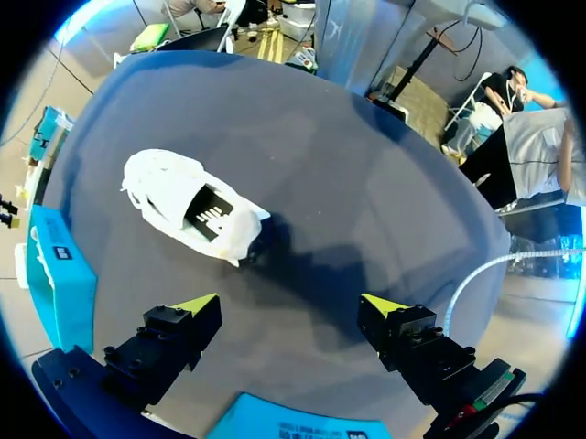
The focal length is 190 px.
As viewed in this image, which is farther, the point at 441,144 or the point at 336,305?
the point at 441,144

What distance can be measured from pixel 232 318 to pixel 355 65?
79.9 cm

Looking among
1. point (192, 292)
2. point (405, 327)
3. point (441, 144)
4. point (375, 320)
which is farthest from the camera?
point (441, 144)

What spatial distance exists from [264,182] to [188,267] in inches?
7.39

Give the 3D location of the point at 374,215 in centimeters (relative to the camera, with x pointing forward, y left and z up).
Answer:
(30.2, -13.8, 1.4)

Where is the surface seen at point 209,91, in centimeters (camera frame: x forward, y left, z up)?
(31.9, 17.7, 28.6)

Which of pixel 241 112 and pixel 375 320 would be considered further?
pixel 241 112

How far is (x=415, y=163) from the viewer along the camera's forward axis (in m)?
0.319

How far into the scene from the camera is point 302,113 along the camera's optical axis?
319 mm

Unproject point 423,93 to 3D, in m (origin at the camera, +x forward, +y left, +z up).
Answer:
(1.267, -1.331, 1.313)

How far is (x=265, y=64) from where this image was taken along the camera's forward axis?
332mm

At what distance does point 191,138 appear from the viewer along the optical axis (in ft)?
1.003

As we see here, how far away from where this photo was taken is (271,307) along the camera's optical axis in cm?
27.9

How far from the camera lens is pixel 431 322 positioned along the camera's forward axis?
6.0 centimetres

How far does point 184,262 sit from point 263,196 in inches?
6.72

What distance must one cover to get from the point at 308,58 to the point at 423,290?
1176 mm

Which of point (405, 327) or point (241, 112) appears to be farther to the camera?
point (241, 112)

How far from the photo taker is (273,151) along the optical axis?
0.308 m

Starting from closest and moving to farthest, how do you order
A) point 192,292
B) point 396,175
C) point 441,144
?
point 192,292, point 396,175, point 441,144

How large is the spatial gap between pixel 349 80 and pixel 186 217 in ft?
2.362

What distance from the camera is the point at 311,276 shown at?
287 millimetres

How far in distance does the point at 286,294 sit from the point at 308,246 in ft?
0.269

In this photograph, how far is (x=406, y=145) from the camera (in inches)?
12.69
